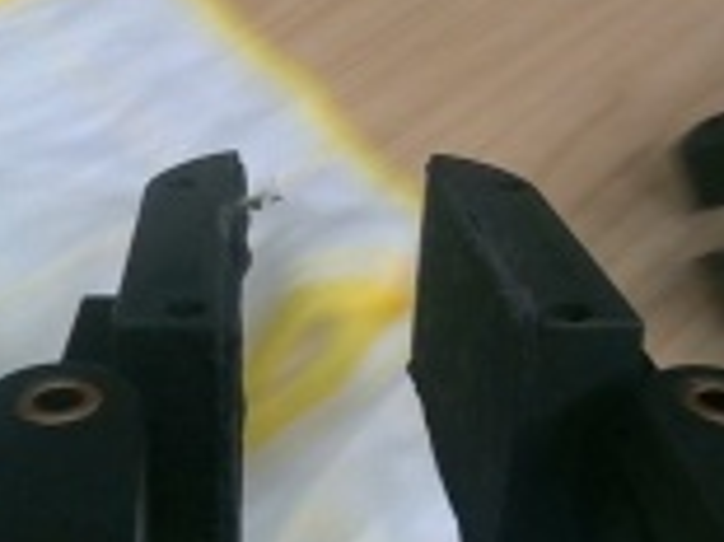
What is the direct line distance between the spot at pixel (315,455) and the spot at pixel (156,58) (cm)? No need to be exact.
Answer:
About 11cm, straight-line.
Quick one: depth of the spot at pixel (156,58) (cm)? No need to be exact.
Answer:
26cm.
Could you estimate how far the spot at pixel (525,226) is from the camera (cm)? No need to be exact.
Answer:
Somewhere near 9cm.
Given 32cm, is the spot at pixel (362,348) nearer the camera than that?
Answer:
Yes
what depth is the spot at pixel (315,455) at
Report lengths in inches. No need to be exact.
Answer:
8in or so.
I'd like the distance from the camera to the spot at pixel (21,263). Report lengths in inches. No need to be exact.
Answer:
About 8in.
